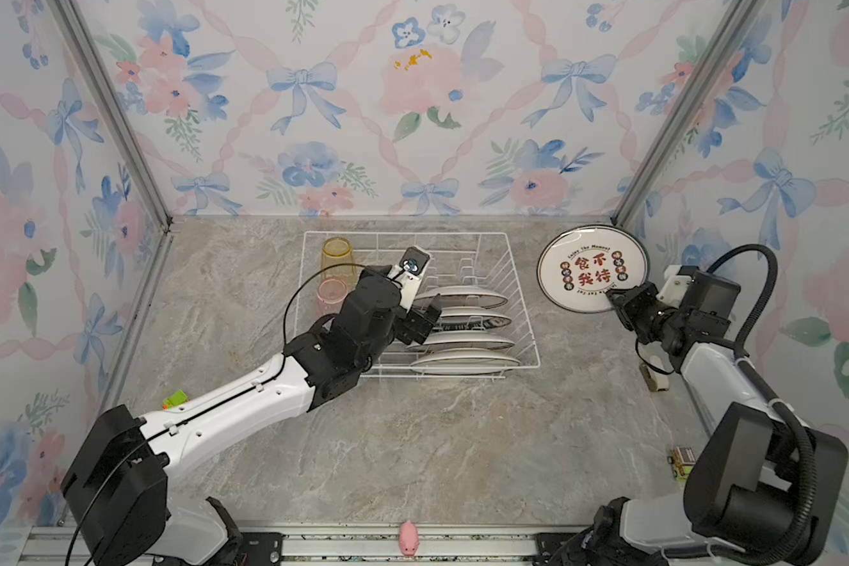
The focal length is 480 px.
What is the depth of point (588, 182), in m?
1.178
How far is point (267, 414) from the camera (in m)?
0.510
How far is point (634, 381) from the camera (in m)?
0.946
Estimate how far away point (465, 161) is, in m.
1.134
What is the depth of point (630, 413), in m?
0.912
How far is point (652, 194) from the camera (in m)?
1.147
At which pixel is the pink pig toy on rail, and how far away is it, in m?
(409, 536), 0.767 m
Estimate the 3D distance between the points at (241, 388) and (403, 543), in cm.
44.2
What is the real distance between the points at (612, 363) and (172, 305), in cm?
94.6
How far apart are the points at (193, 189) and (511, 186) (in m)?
0.798
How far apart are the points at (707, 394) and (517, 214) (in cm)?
75.4
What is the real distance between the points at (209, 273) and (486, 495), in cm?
75.0
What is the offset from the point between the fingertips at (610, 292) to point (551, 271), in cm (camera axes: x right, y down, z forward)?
-8.1, -3.8, 7.5
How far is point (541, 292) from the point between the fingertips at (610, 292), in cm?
12.0
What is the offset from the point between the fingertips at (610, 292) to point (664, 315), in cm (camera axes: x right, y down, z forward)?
1.1, 2.9, -14.5
